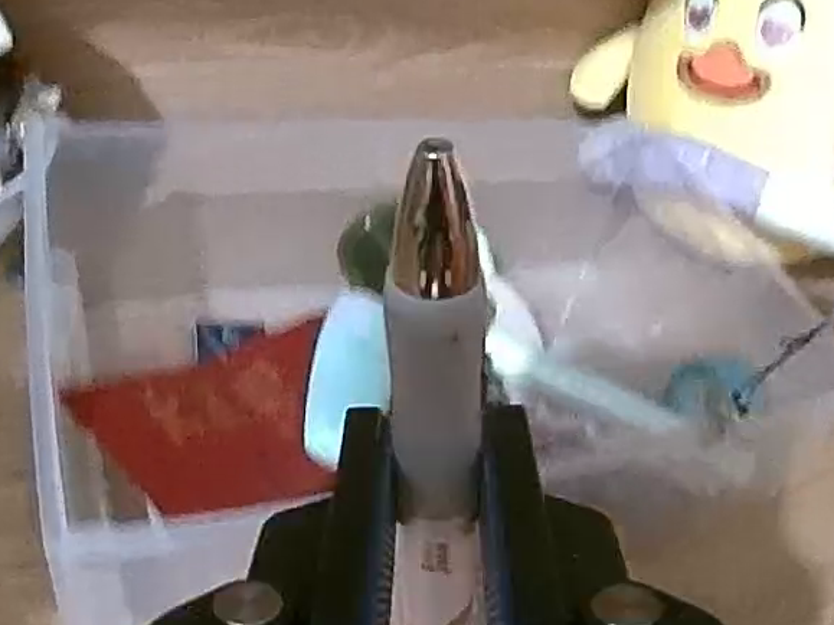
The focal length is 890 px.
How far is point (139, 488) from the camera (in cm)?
19.4
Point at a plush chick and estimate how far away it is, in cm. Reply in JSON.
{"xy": [781, 38], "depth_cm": 37.1}
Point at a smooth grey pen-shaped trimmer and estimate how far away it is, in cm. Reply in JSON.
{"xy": [437, 298], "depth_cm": 9.6}
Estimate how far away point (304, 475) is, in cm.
23.4
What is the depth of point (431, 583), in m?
0.117
